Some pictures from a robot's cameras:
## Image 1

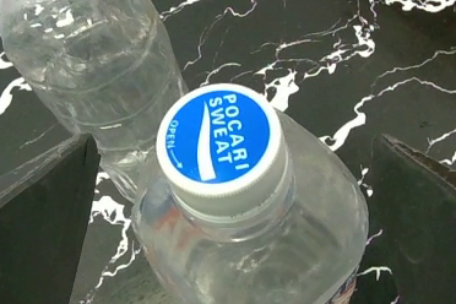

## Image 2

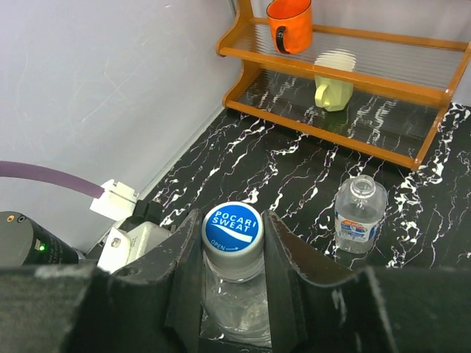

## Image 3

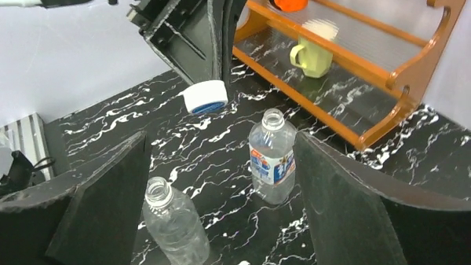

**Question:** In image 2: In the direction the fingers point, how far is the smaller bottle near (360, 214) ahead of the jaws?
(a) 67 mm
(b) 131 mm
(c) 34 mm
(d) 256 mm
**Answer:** b

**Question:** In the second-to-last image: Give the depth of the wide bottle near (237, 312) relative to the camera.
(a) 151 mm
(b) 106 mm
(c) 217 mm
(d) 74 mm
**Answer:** a

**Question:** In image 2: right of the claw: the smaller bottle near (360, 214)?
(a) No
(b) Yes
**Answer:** b

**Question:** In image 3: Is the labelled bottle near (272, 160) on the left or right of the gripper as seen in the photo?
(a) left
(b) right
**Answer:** b

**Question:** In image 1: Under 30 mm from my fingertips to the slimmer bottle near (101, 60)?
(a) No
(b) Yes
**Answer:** a

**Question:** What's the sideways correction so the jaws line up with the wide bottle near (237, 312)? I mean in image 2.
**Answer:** Right 1 mm.

